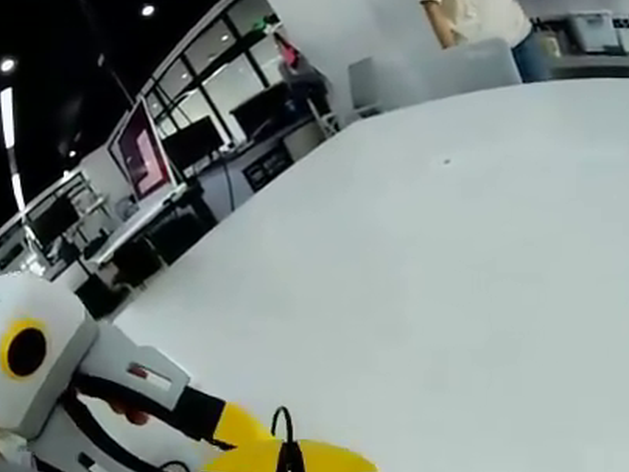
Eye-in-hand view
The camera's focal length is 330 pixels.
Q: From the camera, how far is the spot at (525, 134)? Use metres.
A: 0.420 metres
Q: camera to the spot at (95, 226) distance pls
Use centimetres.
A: 375.7 centimetres
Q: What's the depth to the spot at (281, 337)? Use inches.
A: 10.6 inches
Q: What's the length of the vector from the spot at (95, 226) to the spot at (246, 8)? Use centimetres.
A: 335.8 centimetres
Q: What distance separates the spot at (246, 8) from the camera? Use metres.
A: 3.002 metres
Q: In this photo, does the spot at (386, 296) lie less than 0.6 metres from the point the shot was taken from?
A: yes
